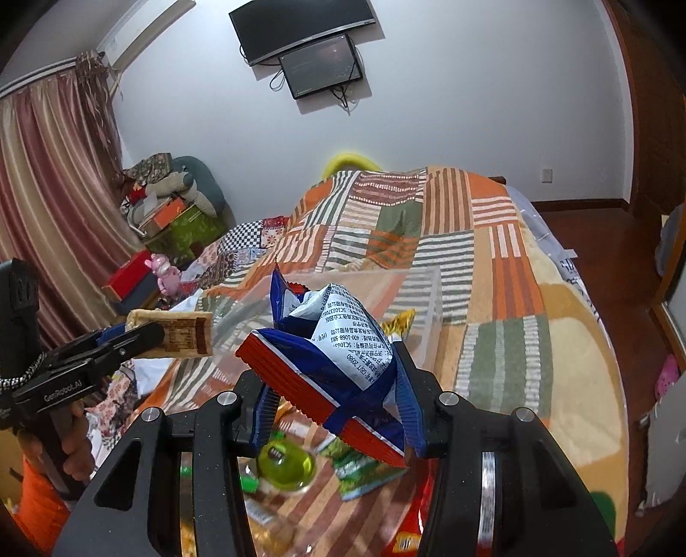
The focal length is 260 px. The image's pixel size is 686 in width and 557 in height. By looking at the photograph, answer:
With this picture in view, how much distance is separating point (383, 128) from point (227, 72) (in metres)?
1.007

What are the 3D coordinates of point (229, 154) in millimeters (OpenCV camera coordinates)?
(-684, -845, 1471)

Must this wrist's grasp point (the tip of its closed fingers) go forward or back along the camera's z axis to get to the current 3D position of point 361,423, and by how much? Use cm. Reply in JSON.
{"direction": "back", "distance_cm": 3.7}

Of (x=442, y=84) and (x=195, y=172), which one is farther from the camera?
(x=195, y=172)

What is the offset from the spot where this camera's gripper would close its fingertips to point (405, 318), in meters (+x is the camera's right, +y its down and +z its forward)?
(0.073, -0.001, 0.144)

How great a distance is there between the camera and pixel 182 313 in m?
0.179

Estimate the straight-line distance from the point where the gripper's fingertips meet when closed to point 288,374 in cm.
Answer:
5.1

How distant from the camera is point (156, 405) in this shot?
0.352 meters

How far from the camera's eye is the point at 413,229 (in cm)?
57.2

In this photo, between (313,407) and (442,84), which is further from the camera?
(442,84)

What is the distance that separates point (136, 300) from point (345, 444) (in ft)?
3.854

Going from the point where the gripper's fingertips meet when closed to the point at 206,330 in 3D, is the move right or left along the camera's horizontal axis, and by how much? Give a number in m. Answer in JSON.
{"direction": "left", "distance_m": 0.102}

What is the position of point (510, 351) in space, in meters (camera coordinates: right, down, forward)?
(0.172, 0.066, 0.213)

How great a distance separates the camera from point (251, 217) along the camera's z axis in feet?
5.782

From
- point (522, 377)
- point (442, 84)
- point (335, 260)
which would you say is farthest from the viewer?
point (442, 84)

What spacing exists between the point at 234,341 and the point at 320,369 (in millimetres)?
338

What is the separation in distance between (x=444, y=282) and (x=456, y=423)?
0.366 metres

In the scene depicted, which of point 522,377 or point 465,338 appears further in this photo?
point 465,338

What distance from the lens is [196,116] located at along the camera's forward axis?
1310 mm

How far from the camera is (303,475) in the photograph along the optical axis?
18.6 cm

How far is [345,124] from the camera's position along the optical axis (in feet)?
4.158

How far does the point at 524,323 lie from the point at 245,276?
57.7cm

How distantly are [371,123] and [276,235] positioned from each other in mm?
829

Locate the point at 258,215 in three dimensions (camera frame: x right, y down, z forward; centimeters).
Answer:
(-53.4, -48.1, 174.5)

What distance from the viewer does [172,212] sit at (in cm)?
137.5

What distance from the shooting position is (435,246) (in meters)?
0.503

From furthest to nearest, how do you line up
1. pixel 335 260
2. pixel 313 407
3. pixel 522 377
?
pixel 335 260, pixel 522 377, pixel 313 407
